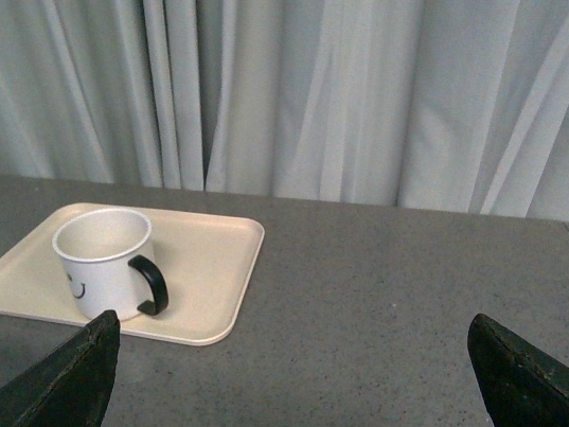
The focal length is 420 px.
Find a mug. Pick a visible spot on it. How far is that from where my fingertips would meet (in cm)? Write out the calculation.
Where the fingertips would meet: pixel (293, 325), depth ~ 10.0 cm
Mug: pixel (103, 246), depth ~ 45.3 cm
Forward = object depth - fingertip depth = 45.3 - 10.0 = 35.3 cm
Right of the fingertips ~ -17.6 cm
Down from the fingertips ~ -0.6 cm
Straight-line distance = sqrt(forward**2 + right**2 + down**2) = sqrt(35.3**2 + (-17.6)**2 + (-0.6)**2) = 39.4 cm
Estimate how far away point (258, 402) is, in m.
0.354
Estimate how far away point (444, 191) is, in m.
0.586
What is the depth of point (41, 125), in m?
0.701
